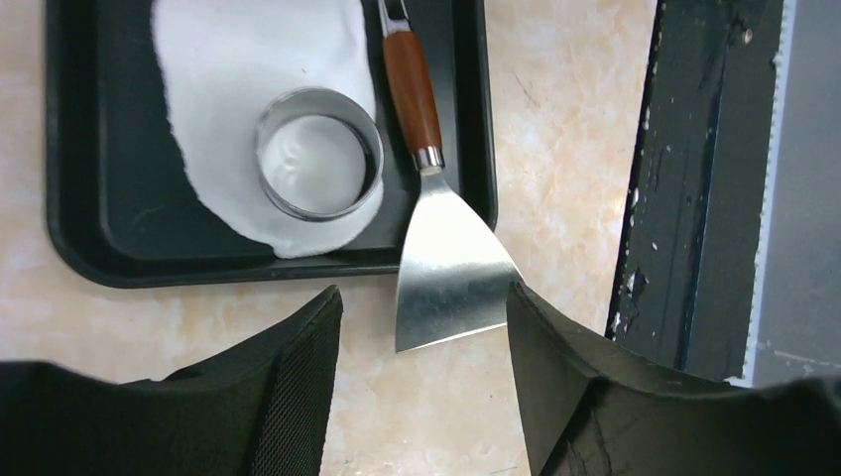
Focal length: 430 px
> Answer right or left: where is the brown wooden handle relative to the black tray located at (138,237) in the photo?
Right
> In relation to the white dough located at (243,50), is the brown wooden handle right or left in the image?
Right
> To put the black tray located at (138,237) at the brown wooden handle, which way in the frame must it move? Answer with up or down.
Up
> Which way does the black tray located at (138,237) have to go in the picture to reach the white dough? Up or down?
Up
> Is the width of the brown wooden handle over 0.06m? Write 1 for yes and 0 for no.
0
